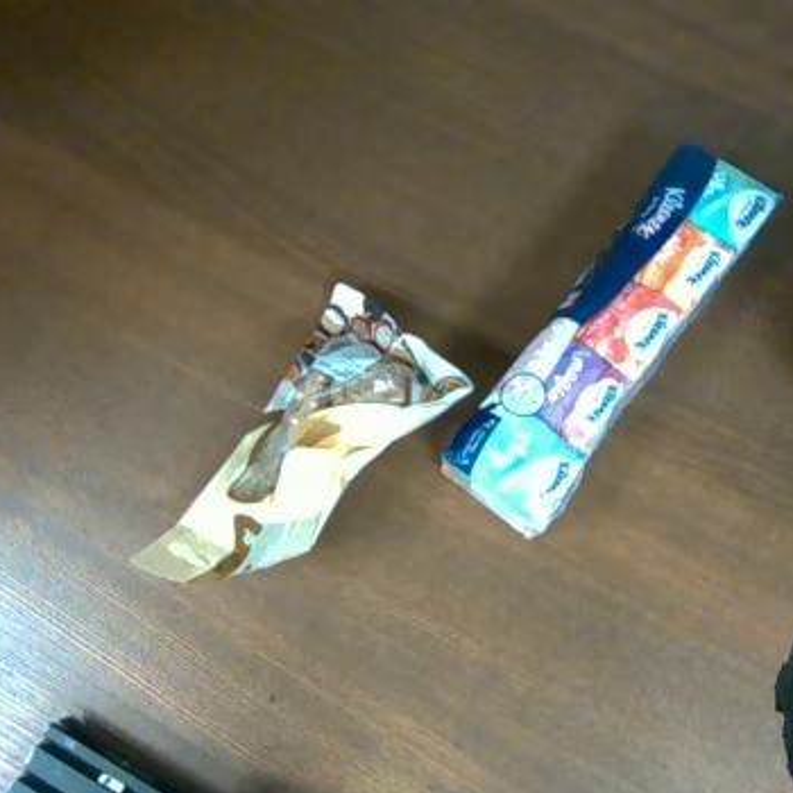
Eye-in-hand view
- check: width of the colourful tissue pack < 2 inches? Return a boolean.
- False
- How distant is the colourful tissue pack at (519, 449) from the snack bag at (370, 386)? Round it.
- My estimate is 4 inches.
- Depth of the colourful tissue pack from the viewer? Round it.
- Estimated at 16 inches.
